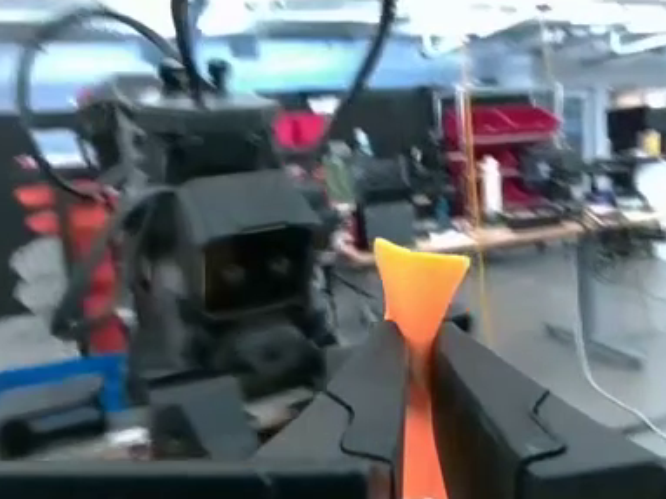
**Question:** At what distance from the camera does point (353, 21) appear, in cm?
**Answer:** The depth is 509.6 cm.

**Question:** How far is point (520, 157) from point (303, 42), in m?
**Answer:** roughly 2.204 m

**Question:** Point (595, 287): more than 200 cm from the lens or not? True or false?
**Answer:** True.

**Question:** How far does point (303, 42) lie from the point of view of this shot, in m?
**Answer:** It's 5.081 m away.

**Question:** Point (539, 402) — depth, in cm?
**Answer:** Its depth is about 7.0 cm.

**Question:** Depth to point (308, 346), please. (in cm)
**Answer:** It's 22.7 cm away.

